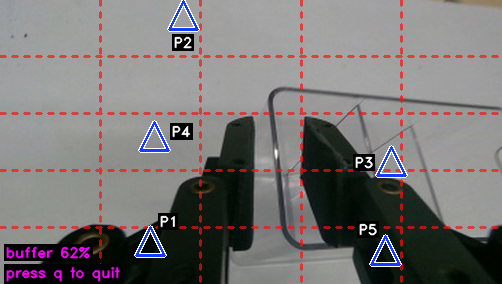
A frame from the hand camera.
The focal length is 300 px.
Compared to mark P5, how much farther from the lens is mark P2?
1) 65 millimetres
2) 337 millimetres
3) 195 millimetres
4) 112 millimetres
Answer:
3)
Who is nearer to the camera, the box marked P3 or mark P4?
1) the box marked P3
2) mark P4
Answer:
2)
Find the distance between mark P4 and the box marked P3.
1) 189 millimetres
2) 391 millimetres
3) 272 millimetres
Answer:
1)
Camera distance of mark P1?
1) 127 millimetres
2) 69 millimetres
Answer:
2)
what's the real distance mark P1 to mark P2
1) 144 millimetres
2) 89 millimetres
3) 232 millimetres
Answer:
3)
